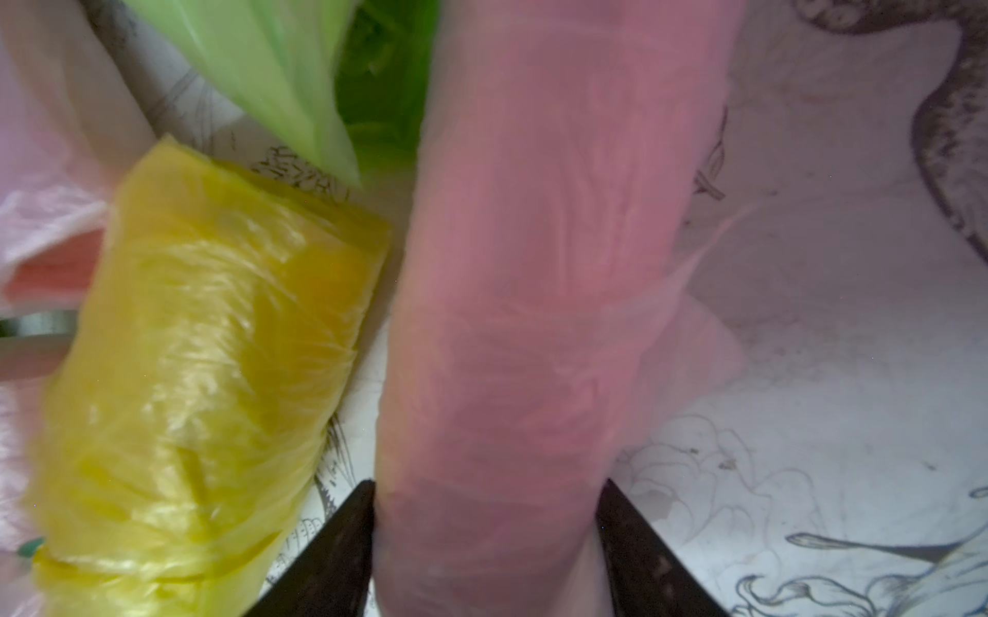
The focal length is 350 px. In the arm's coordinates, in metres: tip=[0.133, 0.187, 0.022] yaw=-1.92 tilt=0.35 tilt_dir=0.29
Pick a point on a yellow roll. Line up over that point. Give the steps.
Yellow roll: pixel (193, 395)
Going straight down, the gripper lands at: (498, 460)
Error right in the picture ~ -0.058 m
Error up in the picture ~ 0.035 m
Picture right, in the arm's axes = (cos(yaw), sin(yaw)) = (cos(-1.92), sin(-1.92)) = (-0.342, -0.940)
Picture up, in the arm's axes = (-sin(yaw), cos(yaw)) = (0.940, -0.342)
Move = error right * picture right + error up * picture up = -0.058 * (-0.342, -0.940) + 0.035 * (0.940, -0.342) = (0.053, 0.043) m
Target = tip + move = (0.133, 0.187) + (0.053, 0.043) = (0.186, 0.230) m
Length of the move = sqrt(0.053**2 + 0.043**2) = 0.068 m
Lined up before moving (within 0.02 m)? 0.068 >= 0.02, so no
